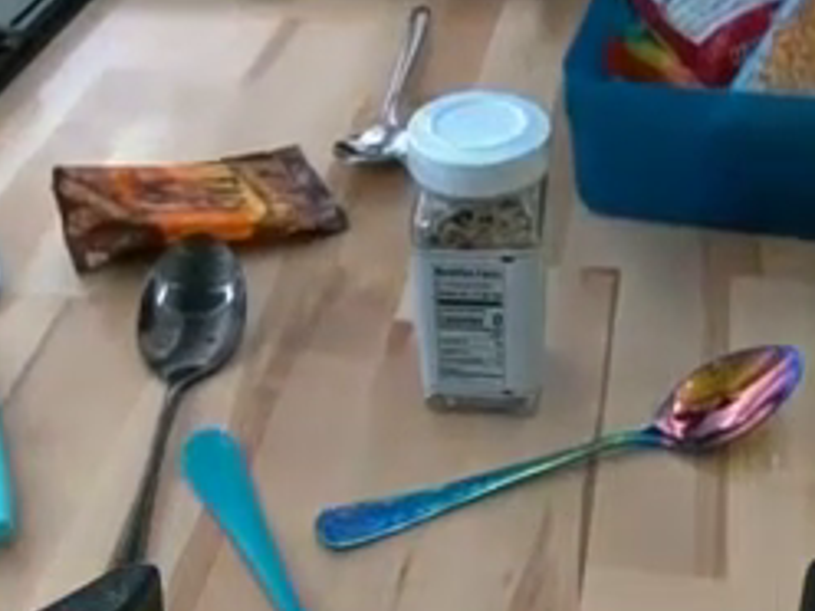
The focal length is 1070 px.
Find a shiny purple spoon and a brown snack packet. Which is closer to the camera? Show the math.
Shiny purple spoon: pixel (731, 392), depth ≈ 36.4 cm
Brown snack packet: pixel (241, 198), depth ≈ 49.2 cm
Comparison: 36.4 < 49.2
Closer to the camera: shiny purple spoon
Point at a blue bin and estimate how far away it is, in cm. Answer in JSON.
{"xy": [701, 159], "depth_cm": 43.4}
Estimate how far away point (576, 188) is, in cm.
47.7
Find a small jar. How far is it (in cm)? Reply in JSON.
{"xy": [478, 133], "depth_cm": 32.5}
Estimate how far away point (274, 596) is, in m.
0.33
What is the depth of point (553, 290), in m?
0.44
